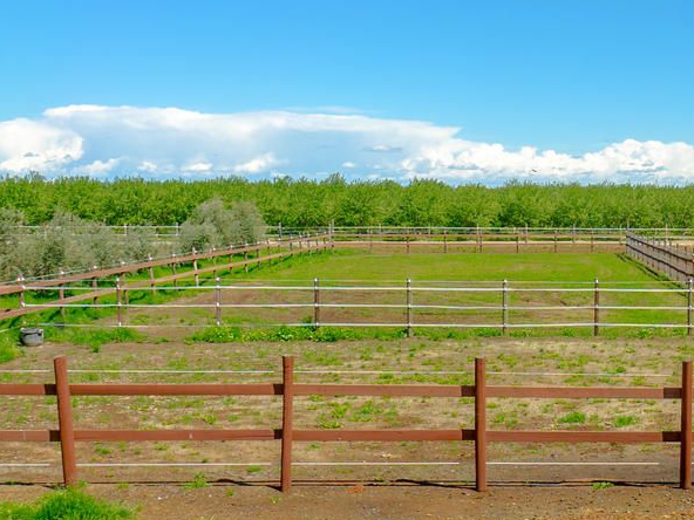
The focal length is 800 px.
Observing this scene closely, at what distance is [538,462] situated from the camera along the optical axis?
9179 millimetres

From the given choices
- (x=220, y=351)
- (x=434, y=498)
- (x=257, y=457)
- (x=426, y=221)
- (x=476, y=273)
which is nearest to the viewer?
(x=434, y=498)

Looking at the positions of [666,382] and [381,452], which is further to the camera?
[666,382]

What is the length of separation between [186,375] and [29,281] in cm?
854

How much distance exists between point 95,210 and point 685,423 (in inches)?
2656

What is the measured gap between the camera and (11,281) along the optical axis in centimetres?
2563

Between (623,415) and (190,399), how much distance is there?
6546 mm

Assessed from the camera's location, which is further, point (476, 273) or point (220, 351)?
point (476, 273)

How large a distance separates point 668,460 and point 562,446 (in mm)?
1387

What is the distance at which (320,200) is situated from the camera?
70.4 metres

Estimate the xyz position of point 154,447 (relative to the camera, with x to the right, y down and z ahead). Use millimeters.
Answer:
(-2322, 2318, 10246)

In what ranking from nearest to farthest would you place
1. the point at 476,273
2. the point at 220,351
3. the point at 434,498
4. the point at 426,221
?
the point at 434,498
the point at 220,351
the point at 476,273
the point at 426,221

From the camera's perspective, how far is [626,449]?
9629mm

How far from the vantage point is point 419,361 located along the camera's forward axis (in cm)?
1540

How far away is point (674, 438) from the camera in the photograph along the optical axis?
25.9 ft

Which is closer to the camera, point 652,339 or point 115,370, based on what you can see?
point 115,370

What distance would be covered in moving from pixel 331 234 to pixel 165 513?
43269 millimetres

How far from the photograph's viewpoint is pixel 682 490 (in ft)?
25.9

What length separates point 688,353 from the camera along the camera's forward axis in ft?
50.8

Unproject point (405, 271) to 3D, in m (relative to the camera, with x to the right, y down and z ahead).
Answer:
(2.58, 0.50, 34.82)

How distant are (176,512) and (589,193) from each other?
74540 millimetres

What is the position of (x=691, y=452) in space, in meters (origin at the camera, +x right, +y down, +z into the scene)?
(3.65, 2.05, 8.09)

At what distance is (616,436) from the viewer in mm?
7798
